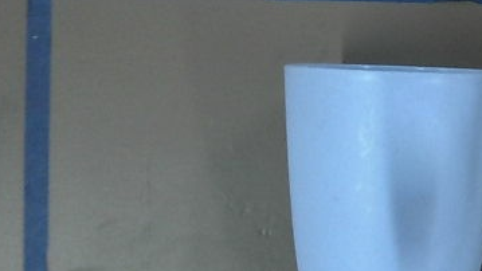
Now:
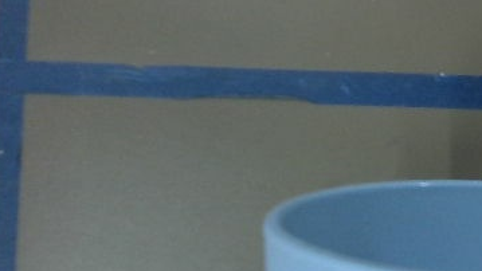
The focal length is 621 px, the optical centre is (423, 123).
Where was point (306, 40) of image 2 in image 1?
out of view
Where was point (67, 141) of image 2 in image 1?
[85, 28]
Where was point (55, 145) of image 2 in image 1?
[76, 31]
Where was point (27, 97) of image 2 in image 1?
out of view
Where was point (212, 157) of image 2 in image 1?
[193, 38]
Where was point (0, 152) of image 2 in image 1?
[35, 37]
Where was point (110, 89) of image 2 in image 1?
out of view
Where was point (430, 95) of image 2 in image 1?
out of view
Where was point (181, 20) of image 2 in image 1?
out of view
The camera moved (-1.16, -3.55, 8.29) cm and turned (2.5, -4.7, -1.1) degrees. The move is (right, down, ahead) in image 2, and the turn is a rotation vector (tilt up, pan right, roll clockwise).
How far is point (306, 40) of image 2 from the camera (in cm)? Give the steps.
Same point in image 1: out of view, so can't triangulate
Depth ≈ 18.1 cm
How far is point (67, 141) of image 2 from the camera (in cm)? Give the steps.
Same point in image 1: (85, 28)
Lens distortion: small
Without the rotation = (85, 28) rotated by (-2.5, 4.7, 1.1) degrees = (152, 53)
Parallax in y = 53 - 141 = -88 px
Pixels from centre = 53 - 123 = -70 px
Depth = (focal length * move down - pixels from centre * move ahead) / parallax = (621 * (-3.55) - (-70) * 8.29) / (-88) = (-2204.55 - (-580.3)) / (-88) = -1624.25 / (-88) = 18.5 cm
